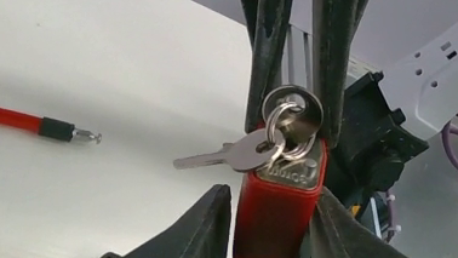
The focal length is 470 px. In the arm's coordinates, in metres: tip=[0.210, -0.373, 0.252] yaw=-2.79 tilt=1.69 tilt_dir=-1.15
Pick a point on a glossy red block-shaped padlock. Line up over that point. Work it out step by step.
Glossy red block-shaped padlock: pixel (274, 219)
Where the gripper would land: (267, 193)
Offset right in the image ≈ -0.006 m
Offset up in the image ≈ -0.021 m
Image right, in the arm's axes = (cos(yaw), sin(yaw)) = (cos(-2.79), sin(-2.79)) = (-0.939, -0.344)
Image up, in the arm's axes = (-sin(yaw), cos(yaw)) = (0.344, -0.939)
Move = offset right * image right + offset up * image up = -0.006 * (-0.939, -0.344) + (-0.021) * (0.344, -0.939) = (-0.002, 0.022) m
Target = tip + move = (0.210, -0.373) + (-0.002, 0.022) = (0.208, -0.351) m
Distance to move = sqrt((-0.002)^2 + 0.022^2) = 0.022 m
Already lined up (within 0.02 m)? 0.022 >= 0.02, so no
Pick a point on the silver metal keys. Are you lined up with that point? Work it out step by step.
Silver metal keys: pixel (278, 137)
Where the gripper would land: (267, 193)
Offset right in the image ≈ -0.012 m (measured in the arm's xy plane; from this camera angle, the point appears right of the landing spot)
Offset up in the image ≈ -0.007 m (measured in the arm's xy plane; from this camera angle, the point appears above the landing spot)
Image right, in the arm's axes = (cos(yaw), sin(yaw)) = (cos(-2.79), sin(-2.79)) = (-0.939, -0.344)
Image up, in the arm's axes = (-sin(yaw), cos(yaw)) = (0.344, -0.939)
Move = offset right * image right + offset up * image up = -0.012 * (-0.939, -0.344) + (-0.007) * (0.344, -0.939) = (0.009, 0.011) m
Target = tip + move = (0.210, -0.373) + (0.009, 0.011) = (0.219, -0.362) m
Distance to move = sqrt(0.009^2 + 0.011^2) = 0.014 m
Lined up (within 0.02 m)? 0.014 < 0.02, so yes
